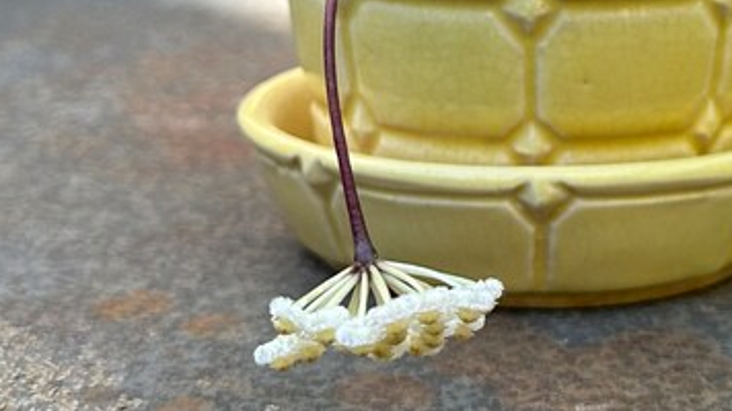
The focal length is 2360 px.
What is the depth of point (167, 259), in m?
0.505
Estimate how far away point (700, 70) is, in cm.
47.9
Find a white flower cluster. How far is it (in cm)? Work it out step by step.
Position in the image: (377, 313)
Endpoints: (258, 346), (500, 294)
Span in the image = √((500 − 258)² + (346 − 294)²) = 248 px
True span ≈ 3.8 cm
Distance = focal length × true span / span in the image = 2360 × 3.8 / 248 = 36.2 cm
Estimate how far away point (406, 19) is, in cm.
47.1
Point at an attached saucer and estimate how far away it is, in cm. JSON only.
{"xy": [547, 204], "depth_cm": 45.9}
